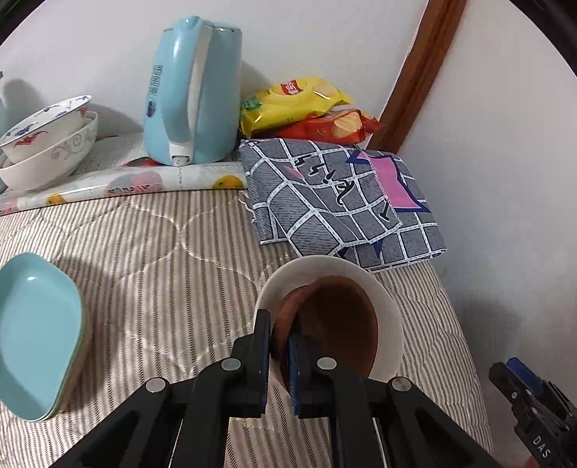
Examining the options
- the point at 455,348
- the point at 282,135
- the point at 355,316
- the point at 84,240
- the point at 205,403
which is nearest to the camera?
the point at 205,403

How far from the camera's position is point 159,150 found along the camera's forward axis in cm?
27.8

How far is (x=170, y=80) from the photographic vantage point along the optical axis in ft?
0.575

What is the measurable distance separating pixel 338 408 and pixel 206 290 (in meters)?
0.184

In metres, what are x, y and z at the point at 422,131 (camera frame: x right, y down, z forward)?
(0.300, -0.234, 0.445)

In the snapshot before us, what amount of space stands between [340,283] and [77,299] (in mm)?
193

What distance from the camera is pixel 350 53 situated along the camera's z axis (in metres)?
0.372

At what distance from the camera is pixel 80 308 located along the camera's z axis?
12.6cm

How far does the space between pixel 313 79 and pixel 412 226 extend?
28.7 centimetres

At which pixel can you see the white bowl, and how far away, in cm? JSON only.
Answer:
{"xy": [389, 333], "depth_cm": 17.4}

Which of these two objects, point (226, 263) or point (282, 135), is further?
point (282, 135)

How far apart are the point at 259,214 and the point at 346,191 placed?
115 millimetres

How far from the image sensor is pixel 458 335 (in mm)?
260

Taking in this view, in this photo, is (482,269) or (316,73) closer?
(482,269)

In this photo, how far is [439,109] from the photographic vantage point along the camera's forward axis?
1.275ft

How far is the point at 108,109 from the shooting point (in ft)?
1.009

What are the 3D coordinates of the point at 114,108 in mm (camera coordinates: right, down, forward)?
(-310, -241, 313)

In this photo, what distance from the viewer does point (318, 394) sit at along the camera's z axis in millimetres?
64
